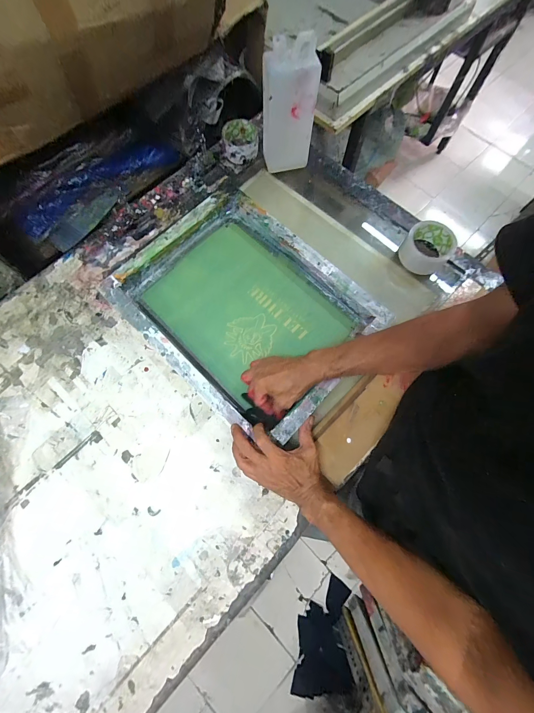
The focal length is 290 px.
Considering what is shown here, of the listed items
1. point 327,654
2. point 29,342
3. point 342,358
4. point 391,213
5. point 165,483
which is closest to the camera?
point 342,358

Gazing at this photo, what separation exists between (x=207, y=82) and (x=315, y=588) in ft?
5.446

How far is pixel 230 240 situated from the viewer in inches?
23.72

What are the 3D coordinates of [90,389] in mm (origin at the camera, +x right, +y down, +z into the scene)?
(-323, 60, 527)

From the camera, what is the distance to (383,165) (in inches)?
60.77

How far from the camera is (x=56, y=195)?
75.1 centimetres

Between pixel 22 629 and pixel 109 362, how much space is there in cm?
40.9

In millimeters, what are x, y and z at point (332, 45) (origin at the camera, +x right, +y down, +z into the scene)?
(160, -762, 703)

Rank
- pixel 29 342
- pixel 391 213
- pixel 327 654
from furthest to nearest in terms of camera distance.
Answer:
1. pixel 327 654
2. pixel 391 213
3. pixel 29 342

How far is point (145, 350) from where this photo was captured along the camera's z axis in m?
0.549

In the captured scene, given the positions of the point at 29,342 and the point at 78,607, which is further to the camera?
the point at 29,342

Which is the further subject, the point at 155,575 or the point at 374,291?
the point at 374,291

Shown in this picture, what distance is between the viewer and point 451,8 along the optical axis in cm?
82.6

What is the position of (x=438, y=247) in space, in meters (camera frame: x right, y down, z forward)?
(0.363, -0.229, 0.605)

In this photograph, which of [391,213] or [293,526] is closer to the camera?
[293,526]

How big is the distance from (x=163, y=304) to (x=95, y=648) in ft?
1.822

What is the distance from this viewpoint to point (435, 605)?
28.9cm

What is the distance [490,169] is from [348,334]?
6.544 feet

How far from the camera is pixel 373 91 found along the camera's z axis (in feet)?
2.660

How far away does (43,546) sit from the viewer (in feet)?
1.489

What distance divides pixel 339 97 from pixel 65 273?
2.691 feet

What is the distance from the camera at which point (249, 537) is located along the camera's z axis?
0.464 metres

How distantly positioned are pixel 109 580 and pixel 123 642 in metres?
0.083
